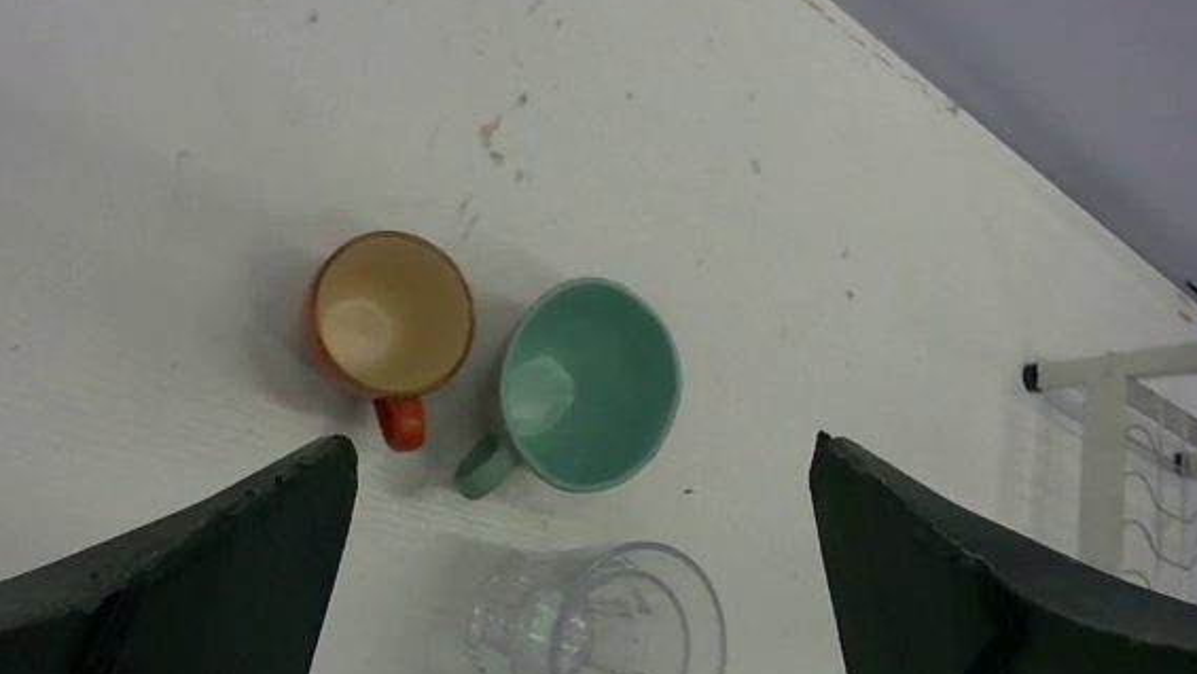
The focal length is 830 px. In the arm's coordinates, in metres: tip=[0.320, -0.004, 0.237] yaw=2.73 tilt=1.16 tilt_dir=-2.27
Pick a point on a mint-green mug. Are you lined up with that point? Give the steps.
Mint-green mug: at (592, 384)
Where the gripper would land if lowered vertically: (286, 521)
Gap right in the image ≈ 0.134 m
Gap up in the image ≈ 0.068 m
Image right, in the arm's axes = (cos(yaw), sin(yaw)) = (cos(2.73), sin(2.73)) = (-0.916, 0.400)
Image up, in the arm's axes = (-sin(yaw), cos(yaw)) = (-0.400, -0.916)
Move = gap right × image right + gap up × image up = 0.134 × (-0.916, 0.400) + 0.068 × (-0.400, -0.916) = (-0.150, -0.009) m
New position = tip + move = (0.320, -0.004) + (-0.150, -0.009) = (0.170, -0.013) m
Length of the move = √((-0.150)² + (-0.009)²) = 0.150 m
Lined up (within 0.02 m)? 0.150 ≥ 0.02, so no
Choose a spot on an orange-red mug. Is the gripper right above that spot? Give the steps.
Orange-red mug: at (388, 321)
Where the gripper would land if lowered vertically: (286, 521)
Gap right in the image ≈ 0.031 m
Gap up in the image ≈ 0.084 m
Image right, in the arm's axes = (cos(yaw), sin(yaw)) = (cos(2.73), sin(2.73)) = (-0.916, 0.400)
Image up, in the arm's axes = (-sin(yaw), cos(yaw)) = (-0.400, -0.916)
Move = gap right × image right + gap up × image up = 0.031 × (-0.916, 0.400) + 0.084 × (-0.400, -0.916) = (-0.062, -0.065) m
New position = tip + move = (0.320, -0.004) + (-0.062, -0.065) = (0.258, -0.069) m
Length of the move = √((-0.062)² + (-0.065)²) = 0.090 m
Lined up (within 0.02 m)? 0.090 ≥ 0.02, so no
